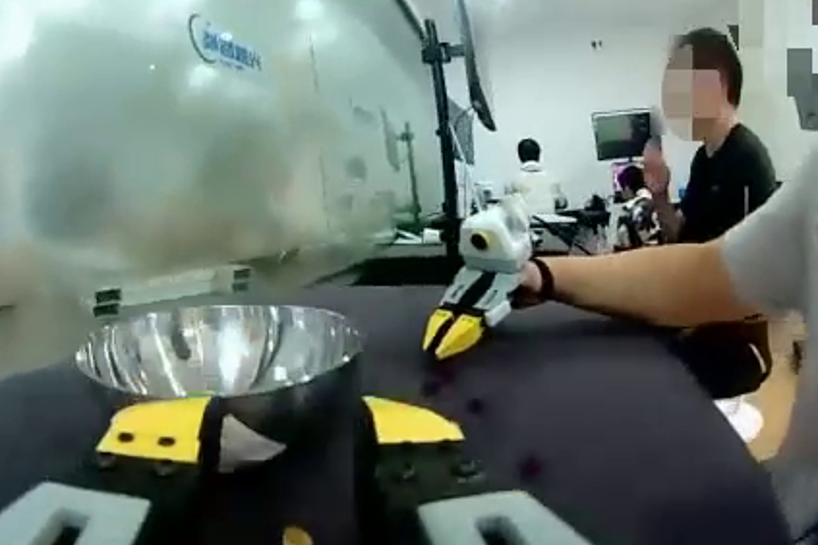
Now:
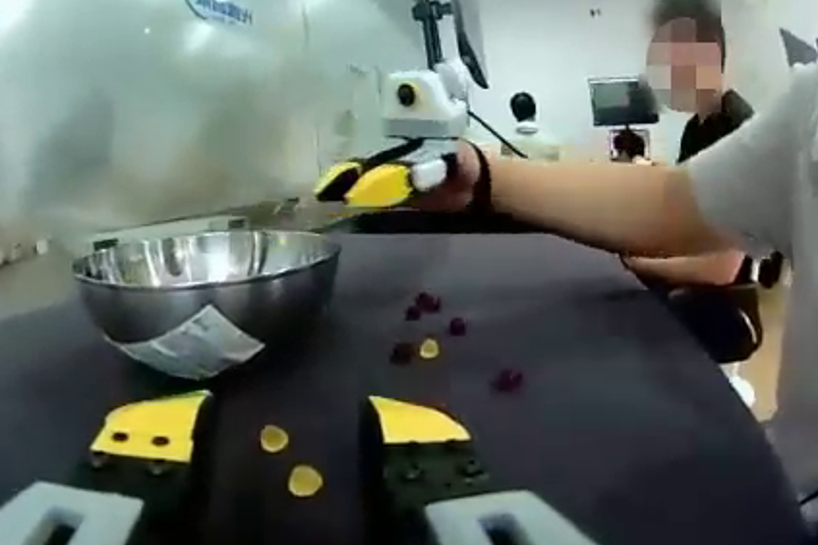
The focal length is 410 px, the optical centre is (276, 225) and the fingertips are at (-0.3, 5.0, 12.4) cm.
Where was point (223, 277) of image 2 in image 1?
[236, 363]
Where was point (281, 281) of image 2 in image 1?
[304, 387]
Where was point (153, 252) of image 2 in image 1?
[161, 330]
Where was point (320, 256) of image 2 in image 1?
[345, 352]
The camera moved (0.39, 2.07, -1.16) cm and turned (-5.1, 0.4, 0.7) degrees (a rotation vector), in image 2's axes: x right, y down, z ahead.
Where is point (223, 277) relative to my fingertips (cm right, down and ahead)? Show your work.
Same point in image 1: (236, 363)
Lens distortion: too large to triangulate
Depth ≈ 35.7 cm
Right of the camera = (x - centre x) * depth / focal length = (223 - 276) * 35.7 / 410 = -4.6 cm
Down from the camera = (y - centre y) * depth / focal length = (277 - 225) * 35.7 / 410 = 4.5 cm
From the fingertips = (right, down, depth) - fingertips = (-4.6, 4.5, 35.7) - (-0.3, 5.0, 12.4) = (-4.3, -0.5, 23.3) cm
Between the fingers? no
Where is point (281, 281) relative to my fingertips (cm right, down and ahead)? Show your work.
Same point in image 1: (304, 387)
Lens distortion: too large to triangulate
Depth ≈ 22.8 cm
Right of the camera = (x - centre x) * depth / focal length = (281 - 276) * 22.8 / 410 = 0.3 cm
Down from the camera = (y - centre y) * depth / focal length = (281 - 225) * 22.8 / 410 = 3.1 cm
From the fingertips = (right, down, depth) - fingertips = (0.3, 3.1, 22.8) - (-0.3, 5.0, 12.4) = (0.6, -1.9, 10.4) cm
Between the fingers? no
